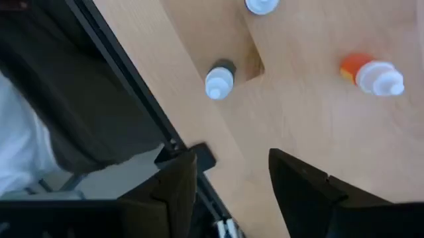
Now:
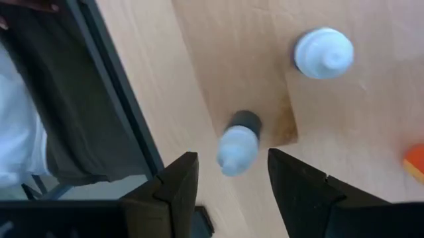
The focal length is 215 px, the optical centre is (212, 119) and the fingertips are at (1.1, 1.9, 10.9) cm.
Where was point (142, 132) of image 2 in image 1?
[138, 83]
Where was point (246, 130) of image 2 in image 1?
[223, 69]
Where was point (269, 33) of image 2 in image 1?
out of view
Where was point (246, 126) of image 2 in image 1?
[223, 67]
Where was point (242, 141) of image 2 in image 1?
[222, 76]
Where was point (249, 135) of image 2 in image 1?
[226, 72]
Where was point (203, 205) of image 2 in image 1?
[204, 142]
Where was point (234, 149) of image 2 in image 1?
[217, 82]
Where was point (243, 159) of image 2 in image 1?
[224, 88]
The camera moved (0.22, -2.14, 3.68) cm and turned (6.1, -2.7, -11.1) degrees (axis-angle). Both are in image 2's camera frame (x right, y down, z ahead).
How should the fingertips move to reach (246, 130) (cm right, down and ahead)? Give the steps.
In image 1: (223, 69)
Lens distortion: small
With the camera's turn undone = (223, 69) rotated by (-6.1, 2.7, 11.1) degrees = (240, 96)
Disparity in y = 96 - 130 = -34 px
Pixels from centre = 96 - 119 = -23 px
Depth = (focal length × move down - pixels from centre × move ahead) / disparity = (215 × (-2.14) - (-23) × 3.68) / (-34) = (-460.1 - (-84.64)) / (-34) = -375.46 / (-34) = 11.0 cm
Right of the camera = (x - centre x) × depth / focal length = (246 - 212) × 11.0 / 215 = 1.7 cm
Down from the camera = (y - centre y) × depth / focal length = (130 - 119) × 11.0 / 215 = 0.6 cm
Offset = (right, down, depth) - fingertips = (1.7, 0.6, 11.0) - (1.1, 1.9, 10.9) = (0.6, -1.3, 0.1) cm
Would closing now pinch that exact spot? maybe
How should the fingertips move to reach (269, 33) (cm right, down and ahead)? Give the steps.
In image 1: out of view, so can't triangulate
Depth by eye ≈ 10.2 cm
Right of the camera = (x - centre x) × depth / focal length = (269 - 212) × 10.2 / 215 = 2.7 cm
Down from the camera = (y - centre y) × depth / focal length = (33 - 119) × 10.2 / 215 = -4.1 cm
Offset = (right, down, depth) - fingertips = (2.7, -4.1, 10.2) - (1.1, 1.9, 10.9) = (1.6, -6.0, -0.7) cm
Would closing now pinch that exact spot? no
